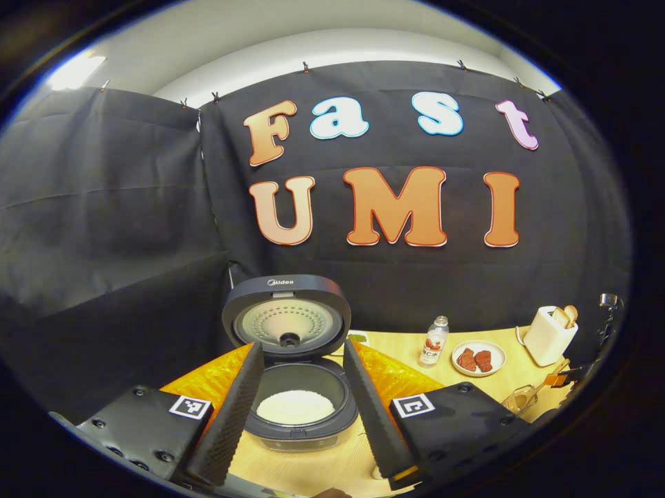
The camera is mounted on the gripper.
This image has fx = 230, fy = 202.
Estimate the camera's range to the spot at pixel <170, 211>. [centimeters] 74.2
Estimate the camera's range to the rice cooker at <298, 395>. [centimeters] 41.0
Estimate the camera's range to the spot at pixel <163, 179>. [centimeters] 70.2
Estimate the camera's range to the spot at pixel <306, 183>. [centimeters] 82.5
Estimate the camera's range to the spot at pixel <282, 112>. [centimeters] 79.5
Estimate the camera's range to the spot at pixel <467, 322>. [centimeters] 67.6
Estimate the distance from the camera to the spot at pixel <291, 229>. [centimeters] 90.0
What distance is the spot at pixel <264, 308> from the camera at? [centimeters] 34.1
